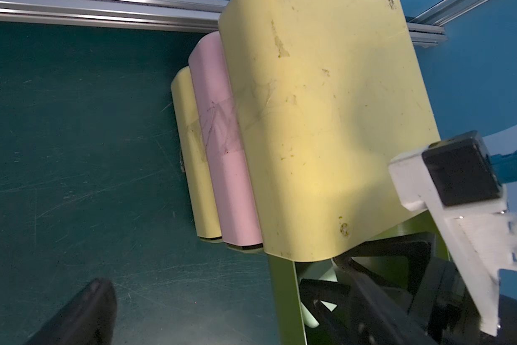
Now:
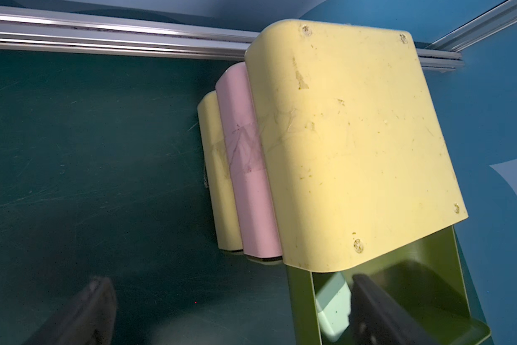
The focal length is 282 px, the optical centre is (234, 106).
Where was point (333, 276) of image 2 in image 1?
[317, 261]
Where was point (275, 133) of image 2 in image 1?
[252, 109]
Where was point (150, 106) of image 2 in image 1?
[116, 85]
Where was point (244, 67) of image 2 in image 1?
[217, 37]
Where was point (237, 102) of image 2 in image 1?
[211, 76]
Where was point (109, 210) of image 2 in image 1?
[73, 200]
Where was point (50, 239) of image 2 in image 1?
[3, 236]
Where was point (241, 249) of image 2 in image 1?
[220, 237]
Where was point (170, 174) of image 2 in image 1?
[142, 158]
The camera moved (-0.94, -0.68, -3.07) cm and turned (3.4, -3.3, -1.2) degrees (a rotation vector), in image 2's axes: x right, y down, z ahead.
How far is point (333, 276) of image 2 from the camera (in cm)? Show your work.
Match in image 1: (317, 261)
Lens distortion: small, but non-square pixels can throw off triangulation
Estimated depth ≈ 24.6 cm
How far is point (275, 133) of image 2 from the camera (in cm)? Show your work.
Match in image 1: (252, 109)
Lens distortion: small
Corrected for the turn = (252, 109) rotated by (-3.4, 3.3, 1.2) degrees = (268, 126)
Disparity in x = 268 - 275 = -7 px, too small to triangulate
Estimated depth ≈ 24.4 cm
